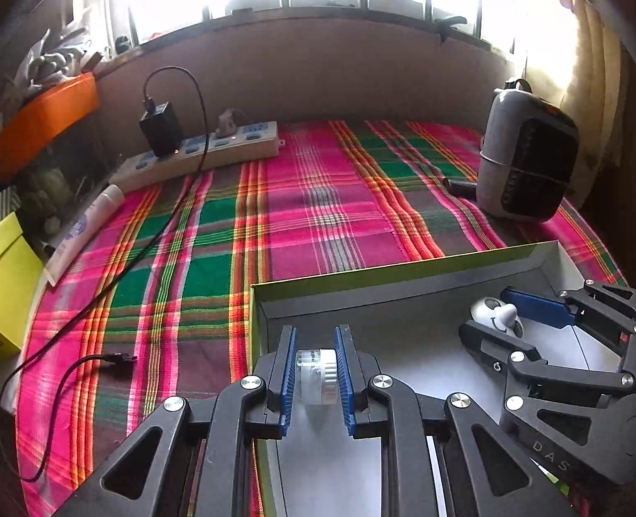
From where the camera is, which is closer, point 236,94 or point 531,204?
point 531,204

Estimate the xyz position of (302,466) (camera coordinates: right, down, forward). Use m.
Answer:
(-0.007, 0.100, 0.093)

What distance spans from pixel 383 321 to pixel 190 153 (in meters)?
0.298

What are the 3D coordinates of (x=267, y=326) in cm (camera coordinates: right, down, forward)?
(-3.0, 4.0, 14.4)

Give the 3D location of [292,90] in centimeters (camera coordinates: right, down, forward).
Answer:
(-4.4, -29.3, 37.5)

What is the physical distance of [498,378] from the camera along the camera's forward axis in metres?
0.114

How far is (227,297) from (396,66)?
1.577ft

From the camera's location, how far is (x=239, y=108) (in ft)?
1.237

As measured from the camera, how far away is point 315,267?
6.94 inches

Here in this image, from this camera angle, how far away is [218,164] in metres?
0.288

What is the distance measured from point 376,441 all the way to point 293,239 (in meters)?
0.149

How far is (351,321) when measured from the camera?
5.80 inches

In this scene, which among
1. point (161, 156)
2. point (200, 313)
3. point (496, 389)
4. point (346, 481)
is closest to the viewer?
point (346, 481)

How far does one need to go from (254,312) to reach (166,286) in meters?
0.096

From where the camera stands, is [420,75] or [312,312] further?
[420,75]

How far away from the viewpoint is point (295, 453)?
3.86 inches

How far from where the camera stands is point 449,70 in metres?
0.367

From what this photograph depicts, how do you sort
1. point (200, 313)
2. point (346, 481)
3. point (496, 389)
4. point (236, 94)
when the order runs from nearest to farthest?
point (346, 481), point (496, 389), point (200, 313), point (236, 94)

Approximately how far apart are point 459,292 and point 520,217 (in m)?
0.133

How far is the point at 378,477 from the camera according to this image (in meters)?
0.087

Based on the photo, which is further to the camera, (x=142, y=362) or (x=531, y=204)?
(x=531, y=204)

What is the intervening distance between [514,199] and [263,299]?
0.234 metres

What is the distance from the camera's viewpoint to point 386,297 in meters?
0.150
